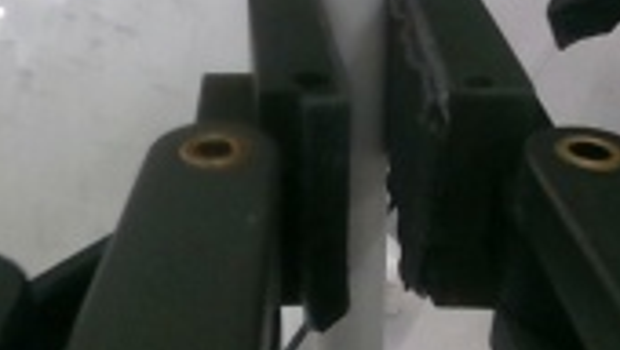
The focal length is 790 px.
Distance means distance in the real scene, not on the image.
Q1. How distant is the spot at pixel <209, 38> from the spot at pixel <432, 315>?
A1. Best guess: 12.4 cm.

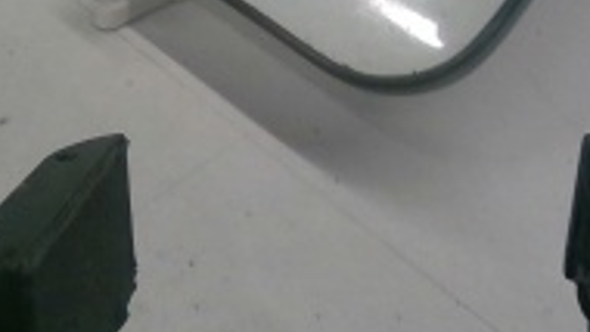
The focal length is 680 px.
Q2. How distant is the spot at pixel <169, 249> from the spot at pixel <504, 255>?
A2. Best guess: 8.7 cm.

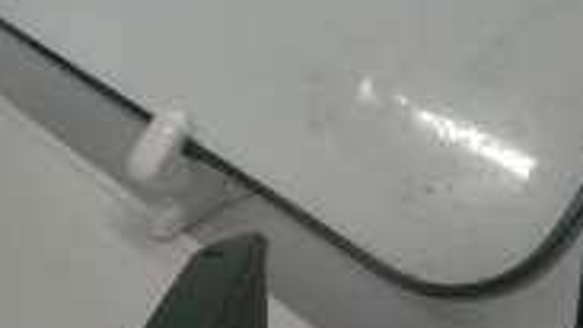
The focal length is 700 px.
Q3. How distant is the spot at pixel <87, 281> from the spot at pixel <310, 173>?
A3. Best guess: 7.8 cm.

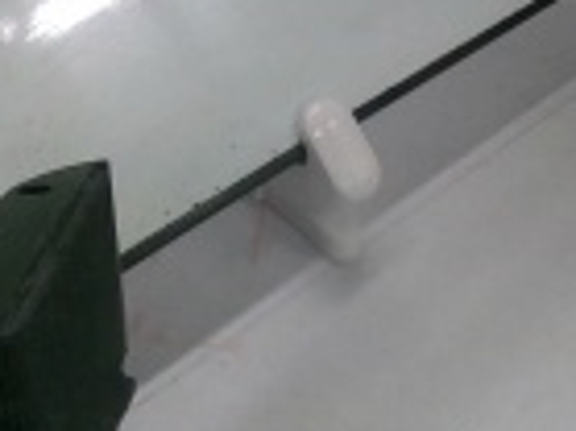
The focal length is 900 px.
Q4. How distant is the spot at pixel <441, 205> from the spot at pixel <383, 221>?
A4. Best guess: 1.7 cm.

